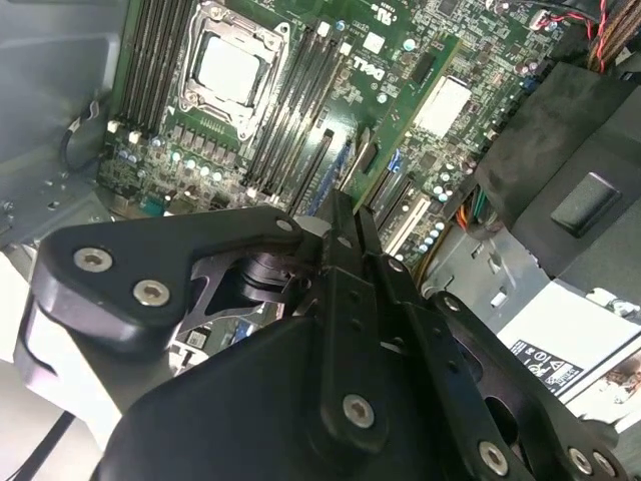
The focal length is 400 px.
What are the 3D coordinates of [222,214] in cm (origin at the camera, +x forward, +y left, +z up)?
(10.3, 2.5, 0.6)

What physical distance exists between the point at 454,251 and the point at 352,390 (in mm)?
308

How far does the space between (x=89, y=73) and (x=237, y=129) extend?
12.2 cm

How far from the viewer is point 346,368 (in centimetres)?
7.0

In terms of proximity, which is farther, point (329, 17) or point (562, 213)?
point (329, 17)

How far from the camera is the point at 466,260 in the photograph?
32.5 cm

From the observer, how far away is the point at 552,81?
0.27 m

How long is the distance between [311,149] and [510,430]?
0.955ft

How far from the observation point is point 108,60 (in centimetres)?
32.7

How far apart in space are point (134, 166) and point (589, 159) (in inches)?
14.44

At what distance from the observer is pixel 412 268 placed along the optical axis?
0.40m

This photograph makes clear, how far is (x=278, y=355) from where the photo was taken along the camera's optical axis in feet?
0.25

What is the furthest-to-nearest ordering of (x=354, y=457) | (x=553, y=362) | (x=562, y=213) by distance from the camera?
1. (x=553, y=362)
2. (x=562, y=213)
3. (x=354, y=457)

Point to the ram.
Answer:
(410, 100)

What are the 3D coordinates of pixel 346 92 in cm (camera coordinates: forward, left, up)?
(32.5, -2.2, 12.0)

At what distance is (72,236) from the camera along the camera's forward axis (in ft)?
0.24

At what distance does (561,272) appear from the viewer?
0.22m

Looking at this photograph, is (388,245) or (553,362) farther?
(388,245)
